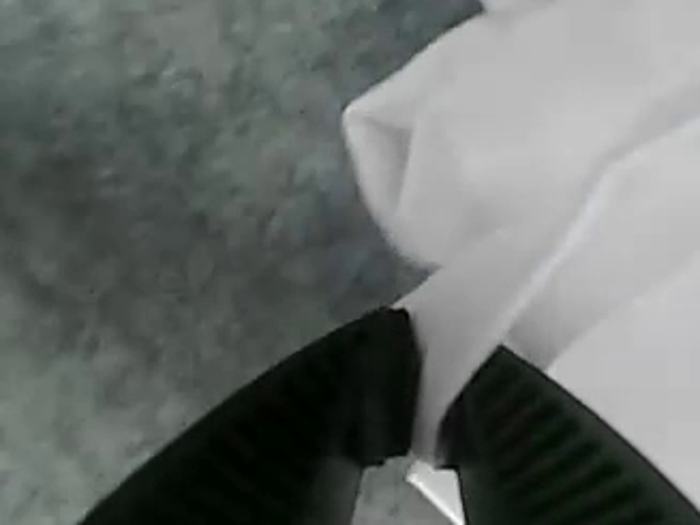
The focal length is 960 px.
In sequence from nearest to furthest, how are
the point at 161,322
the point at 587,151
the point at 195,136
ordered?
the point at 587,151, the point at 195,136, the point at 161,322

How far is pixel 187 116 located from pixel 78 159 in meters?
0.02

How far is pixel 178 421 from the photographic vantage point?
18.5 cm

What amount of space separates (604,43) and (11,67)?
86mm

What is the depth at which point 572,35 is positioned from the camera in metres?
0.12

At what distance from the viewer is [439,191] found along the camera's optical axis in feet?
0.44

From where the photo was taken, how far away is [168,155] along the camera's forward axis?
15.2 cm

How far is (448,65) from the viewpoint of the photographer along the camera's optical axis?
0.13 metres

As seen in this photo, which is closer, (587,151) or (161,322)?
(587,151)

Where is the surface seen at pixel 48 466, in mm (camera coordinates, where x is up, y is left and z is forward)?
(-38, 56, 196)

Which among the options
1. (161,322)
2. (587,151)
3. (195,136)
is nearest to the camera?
(587,151)

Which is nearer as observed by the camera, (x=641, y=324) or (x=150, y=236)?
(x=641, y=324)

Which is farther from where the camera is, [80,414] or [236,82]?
[80,414]

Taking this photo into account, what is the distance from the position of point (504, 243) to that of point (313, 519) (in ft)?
0.16

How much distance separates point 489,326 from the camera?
13.1 centimetres

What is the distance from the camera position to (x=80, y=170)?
15.6 cm

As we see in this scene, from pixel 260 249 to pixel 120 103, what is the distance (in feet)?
0.10

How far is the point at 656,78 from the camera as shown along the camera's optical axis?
0.390 ft

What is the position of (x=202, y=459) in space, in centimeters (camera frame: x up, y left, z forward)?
(-2.0, 1.5, 10.3)

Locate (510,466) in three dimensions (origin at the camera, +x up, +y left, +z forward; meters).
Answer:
(-0.022, -0.017, 0.104)

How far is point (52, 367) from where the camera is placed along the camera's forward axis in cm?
18.1

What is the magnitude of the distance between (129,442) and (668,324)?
103 mm

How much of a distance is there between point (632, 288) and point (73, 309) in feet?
0.31
